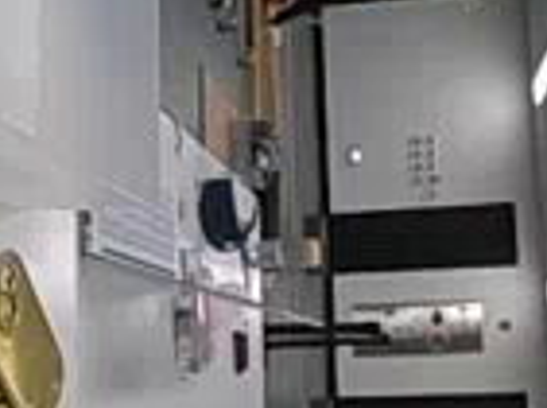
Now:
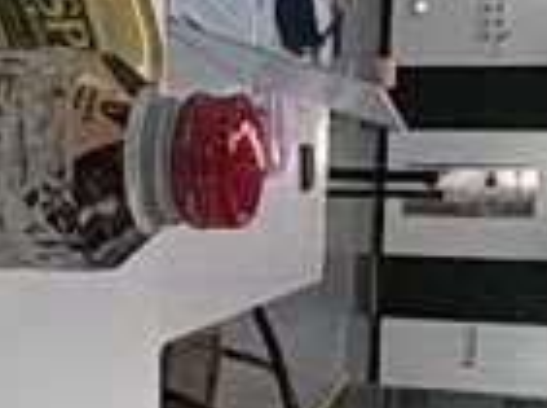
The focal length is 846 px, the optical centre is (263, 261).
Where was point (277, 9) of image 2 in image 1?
[200, 213]
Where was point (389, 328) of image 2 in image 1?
out of view
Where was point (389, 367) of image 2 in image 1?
out of view
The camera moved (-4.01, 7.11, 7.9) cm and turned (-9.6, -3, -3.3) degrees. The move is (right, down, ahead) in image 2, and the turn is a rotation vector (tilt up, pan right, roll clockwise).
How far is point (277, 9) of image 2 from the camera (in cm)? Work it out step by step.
In image 1: (200, 213)
Lens distortion: small
Without the rotation = (200, 213) rotated by (9.6, 3, 3.3) degrees = (251, 66)
Shift in y = 66 - 9 = 57 px
Pixels from centre = 66 - 261 = -195 px
Depth = (focal length × move down - pixels from centre × move ahead) / shift = (846 × 7.11 - (-195) × 7.9) / 57 = (6015.06 - (-1540.5)) / 57 = 7555.56 / 57 = 132.6 cm
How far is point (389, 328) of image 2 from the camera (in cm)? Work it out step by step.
In image 1: out of view, so can't triangulate
Estimated depth ≈ 843.2 cm
